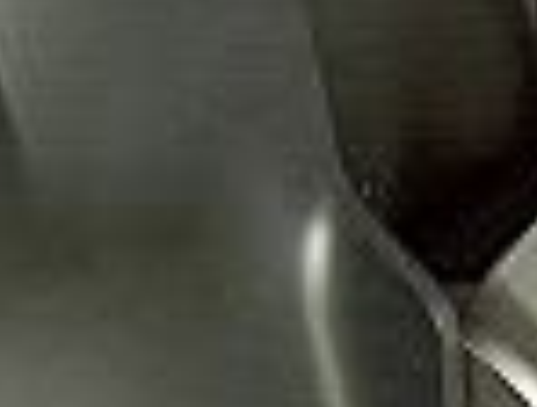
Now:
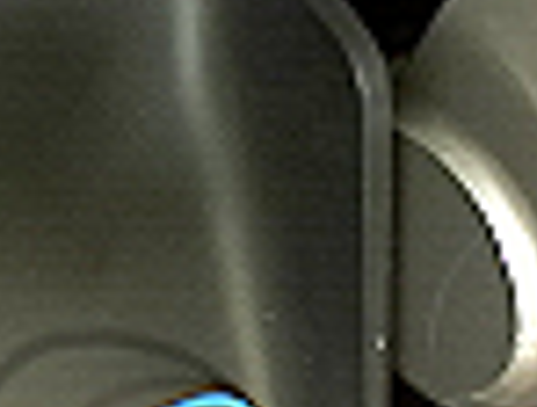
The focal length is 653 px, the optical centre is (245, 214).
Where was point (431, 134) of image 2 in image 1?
[487, 347]
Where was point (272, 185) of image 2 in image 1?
[373, 383]
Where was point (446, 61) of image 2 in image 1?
[492, 301]
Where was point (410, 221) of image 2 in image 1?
[476, 404]
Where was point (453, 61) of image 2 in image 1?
[497, 302]
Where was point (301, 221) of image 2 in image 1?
out of view
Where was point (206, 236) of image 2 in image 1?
out of view
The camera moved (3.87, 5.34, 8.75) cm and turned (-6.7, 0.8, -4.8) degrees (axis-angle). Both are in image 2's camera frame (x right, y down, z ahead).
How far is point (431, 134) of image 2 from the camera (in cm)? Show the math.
Match in image 1: (487, 347)
Lens distortion: small
Corrected for the turn = (487, 347) rotated by (6.7, -0.8, 4.8) degrees = (464, 287)
Disparity in y = 287 - 134 = 153 px
Pixels from centre = 287 - 214 = 73 px
Depth = (focal length * move down - pixels from centre * move ahead) / disparity = (653 * 5.34 - 73 * 8.75) / 153 = (3487.02 - 638.75) / 153 = 2848.27 / 153 = 18.6 cm
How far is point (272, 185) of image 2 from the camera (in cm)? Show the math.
Match in image 1: (373, 383)
Lens distortion: small
Corrected for the turn = (373, 383) rotated by (6.7, -0.8, 4.8) degrees = (350, 313)
Disparity in y = 313 - 185 = 128 px
Pixels from centre = 313 - 214 = 99 px
Depth = (focal length * move down - pixels from centre * move ahead) / disparity = (653 * 5.34 - 99 * 8.75) / 128 = (3487.02 - 866.25) / 128 = 2620.77 / 128 = 20.5 cm
